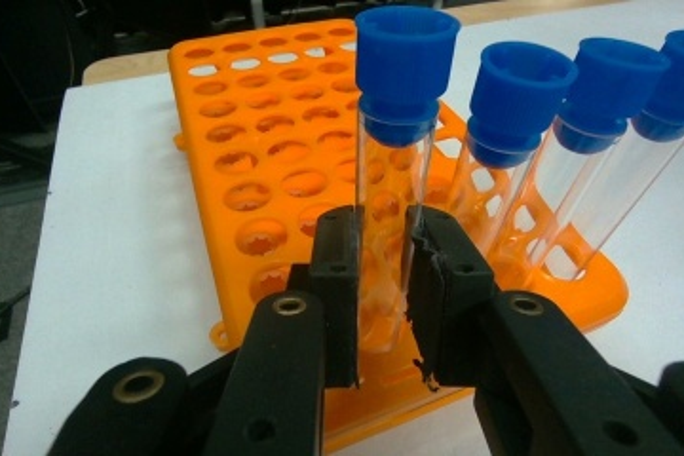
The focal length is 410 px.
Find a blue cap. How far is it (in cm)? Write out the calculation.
Location: (426, 40)
Edge pixels: (356, 76), (447, 76)
Size in pixels = 447 - 356 = 91 px
True size ≈ 1.3 cm
Depth = focal length · true size / size in pixels = 410 · 1.3 / 91 = 5.9 cm
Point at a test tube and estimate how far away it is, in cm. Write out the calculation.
Location: (527, 73)
Edge pixels: (454, 214), (538, 46)
Size in pixels = √((538 - 454)² + (214 - 46)²) = 188 px
True size ≈ 3.4 cm
Depth = focal length · true size / size in pixels = 410 · 3.4 / 188 = 7.4 cm
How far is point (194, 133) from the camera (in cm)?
18.6
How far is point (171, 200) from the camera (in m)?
0.227
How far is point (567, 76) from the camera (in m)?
0.069
